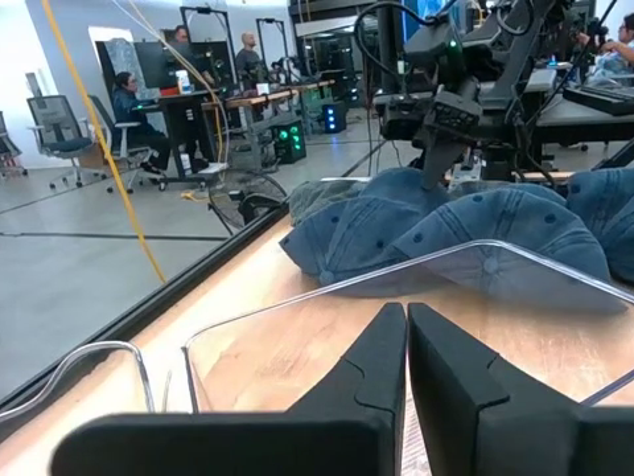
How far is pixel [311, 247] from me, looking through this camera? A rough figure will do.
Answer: The camera is 20 in from pixel [311, 247].
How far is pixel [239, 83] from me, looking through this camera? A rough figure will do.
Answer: The camera is 194 in from pixel [239, 83].
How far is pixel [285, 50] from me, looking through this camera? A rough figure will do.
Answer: The camera is 199 in from pixel [285, 50].
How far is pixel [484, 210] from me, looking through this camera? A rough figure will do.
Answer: The camera is 16 in from pixel [484, 210].
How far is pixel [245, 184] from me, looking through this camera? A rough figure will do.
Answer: The camera is 113 in from pixel [245, 184].
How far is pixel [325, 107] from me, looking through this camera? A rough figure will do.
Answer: The camera is 226 in from pixel [325, 107].
